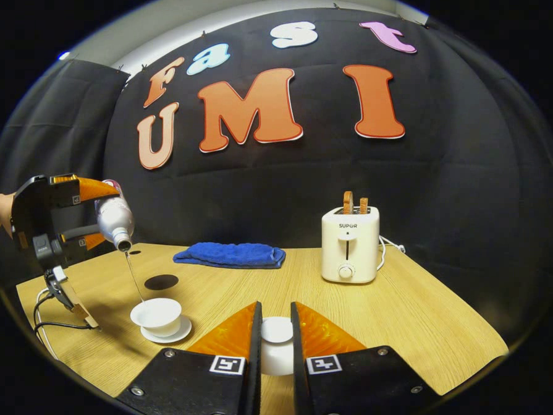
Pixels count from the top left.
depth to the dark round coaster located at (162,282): 42.2 cm
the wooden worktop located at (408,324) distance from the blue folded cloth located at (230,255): 50.6 cm
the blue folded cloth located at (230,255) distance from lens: 57.0 cm
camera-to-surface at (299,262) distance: 54.9 cm
